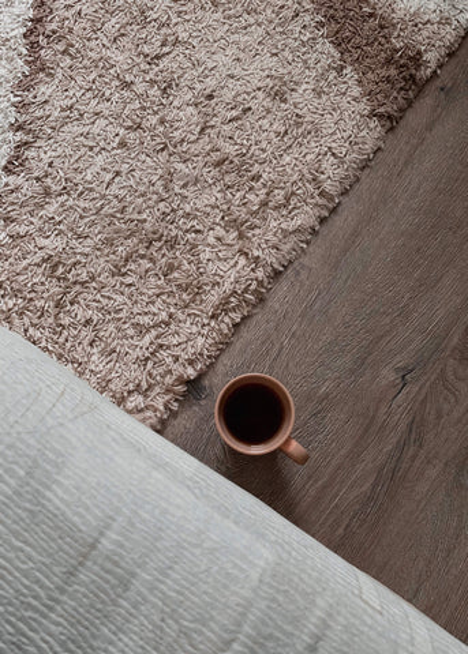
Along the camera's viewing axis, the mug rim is 81.9 cm out.
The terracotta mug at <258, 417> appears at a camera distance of 84.4 cm.
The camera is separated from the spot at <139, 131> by 92.3 cm.
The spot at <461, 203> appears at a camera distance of 93.0 cm.
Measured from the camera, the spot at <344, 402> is 89.0 cm away.
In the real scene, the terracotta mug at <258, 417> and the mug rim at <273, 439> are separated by 3.5 cm, point to point.
